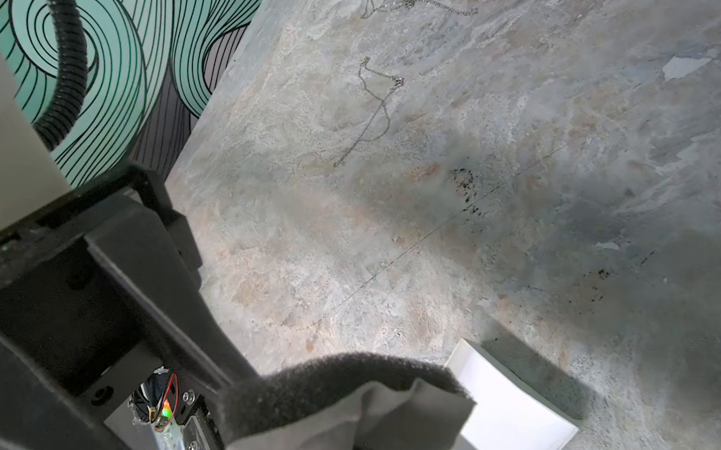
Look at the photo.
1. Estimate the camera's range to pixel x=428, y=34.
0.379 meters
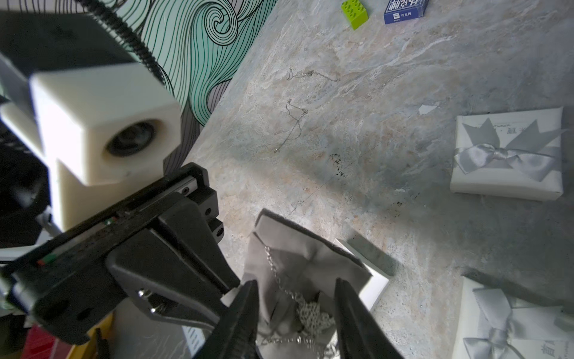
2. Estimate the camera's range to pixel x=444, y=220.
0.228 meters
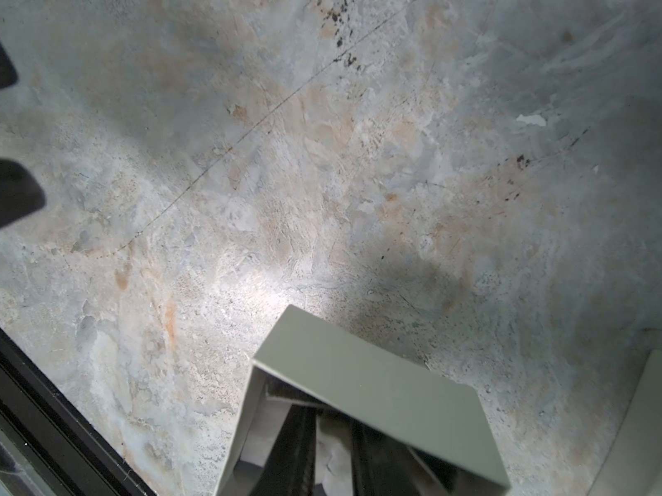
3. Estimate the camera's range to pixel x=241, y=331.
0.158 meters
